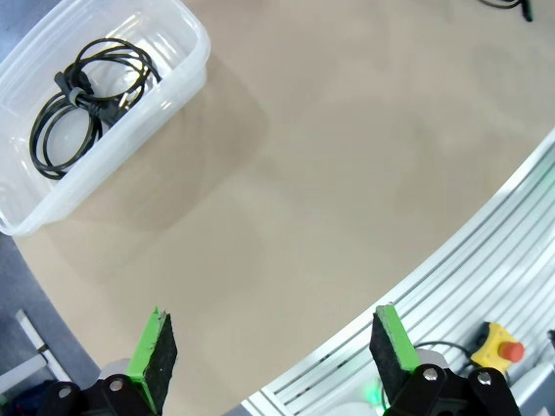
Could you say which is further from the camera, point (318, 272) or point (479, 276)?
point (479, 276)

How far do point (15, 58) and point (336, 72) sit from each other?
429mm

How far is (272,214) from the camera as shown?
17.38 inches

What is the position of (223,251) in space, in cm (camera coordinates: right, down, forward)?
(-6.8, 5.4, 44.0)

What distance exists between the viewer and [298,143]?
1.459 ft

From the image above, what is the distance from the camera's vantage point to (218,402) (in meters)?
0.43

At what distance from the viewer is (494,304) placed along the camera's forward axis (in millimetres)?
581

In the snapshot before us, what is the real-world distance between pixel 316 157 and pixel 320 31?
0.18 metres

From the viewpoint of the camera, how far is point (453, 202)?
17.40 inches

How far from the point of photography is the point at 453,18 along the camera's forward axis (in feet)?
1.48

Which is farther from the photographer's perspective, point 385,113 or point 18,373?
point 18,373

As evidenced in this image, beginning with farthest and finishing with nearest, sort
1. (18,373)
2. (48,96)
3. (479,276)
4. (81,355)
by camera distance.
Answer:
(81,355) → (18,373) → (479,276) → (48,96)

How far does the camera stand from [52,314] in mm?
1275

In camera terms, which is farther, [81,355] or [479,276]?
[81,355]

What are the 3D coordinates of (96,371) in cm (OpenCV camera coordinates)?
(-78.0, 69.4, 127.2)

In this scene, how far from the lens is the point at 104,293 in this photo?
0.44m

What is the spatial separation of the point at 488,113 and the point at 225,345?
496mm

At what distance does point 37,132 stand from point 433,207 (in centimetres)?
55.3

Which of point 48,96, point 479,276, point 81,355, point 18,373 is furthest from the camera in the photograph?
point 81,355

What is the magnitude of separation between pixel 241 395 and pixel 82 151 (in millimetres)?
384

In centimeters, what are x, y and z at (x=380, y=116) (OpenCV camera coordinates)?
(13.5, -12.1, 44.6)

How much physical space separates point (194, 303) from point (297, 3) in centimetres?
43.9

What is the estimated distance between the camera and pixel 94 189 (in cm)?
44.0
